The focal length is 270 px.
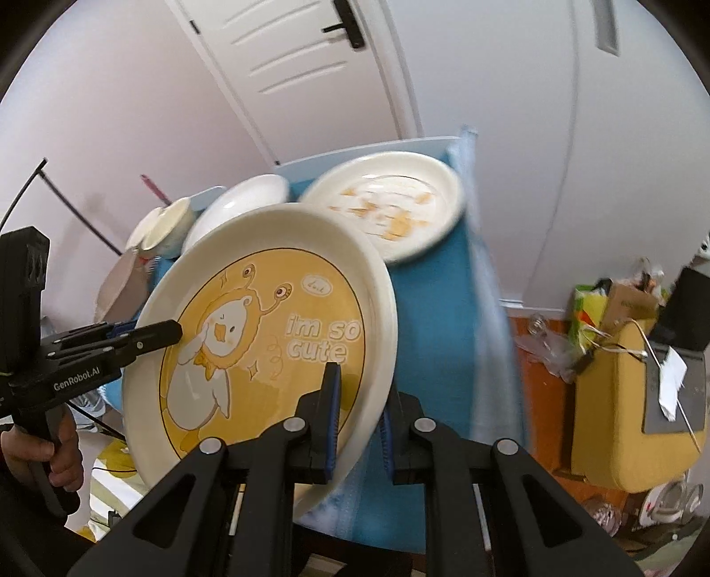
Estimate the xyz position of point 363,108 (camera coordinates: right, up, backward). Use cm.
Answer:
(3.8, 81.2, -93.3)

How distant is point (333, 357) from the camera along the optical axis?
0.13 meters

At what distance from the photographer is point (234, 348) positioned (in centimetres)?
14.9

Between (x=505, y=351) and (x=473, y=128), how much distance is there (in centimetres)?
40.5

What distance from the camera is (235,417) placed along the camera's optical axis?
12.9 cm

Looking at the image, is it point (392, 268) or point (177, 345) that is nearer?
point (177, 345)

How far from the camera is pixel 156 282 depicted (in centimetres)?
35.9

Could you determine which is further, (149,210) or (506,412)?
(149,210)

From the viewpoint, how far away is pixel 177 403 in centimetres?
14.3

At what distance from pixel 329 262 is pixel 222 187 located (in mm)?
339

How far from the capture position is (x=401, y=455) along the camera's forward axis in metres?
0.07

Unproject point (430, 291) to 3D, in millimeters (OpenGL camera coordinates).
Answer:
(56, 8, -197)

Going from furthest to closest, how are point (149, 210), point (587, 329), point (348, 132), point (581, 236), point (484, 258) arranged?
point (348, 132) → point (149, 210) → point (587, 329) → point (581, 236) → point (484, 258)

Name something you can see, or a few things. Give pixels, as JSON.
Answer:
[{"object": "yellow seat", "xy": [620, 399]}]

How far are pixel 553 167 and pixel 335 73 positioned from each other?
3.005 feet

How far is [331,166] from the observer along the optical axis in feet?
1.00

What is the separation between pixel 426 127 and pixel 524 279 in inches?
19.48

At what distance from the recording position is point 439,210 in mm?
227
